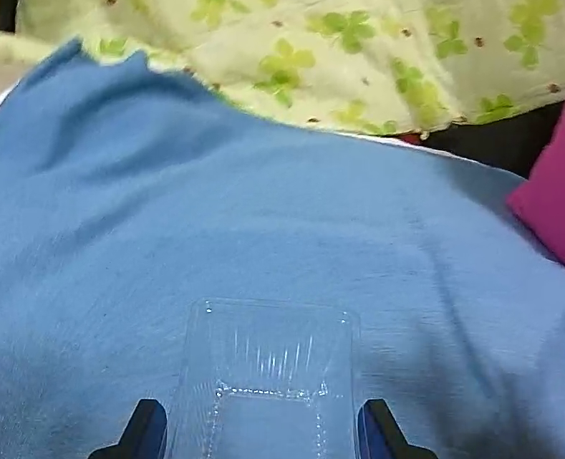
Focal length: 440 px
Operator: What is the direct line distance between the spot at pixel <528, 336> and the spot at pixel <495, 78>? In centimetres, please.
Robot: I'd say 58.1 centimeters.
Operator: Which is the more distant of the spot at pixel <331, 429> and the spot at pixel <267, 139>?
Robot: The spot at pixel <267, 139> is deeper.
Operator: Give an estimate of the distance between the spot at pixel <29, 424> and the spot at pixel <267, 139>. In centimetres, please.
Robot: It comes to 46.7 centimeters.
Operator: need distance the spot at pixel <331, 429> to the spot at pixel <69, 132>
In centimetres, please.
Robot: Roughly 44.9 centimeters in a straight line.
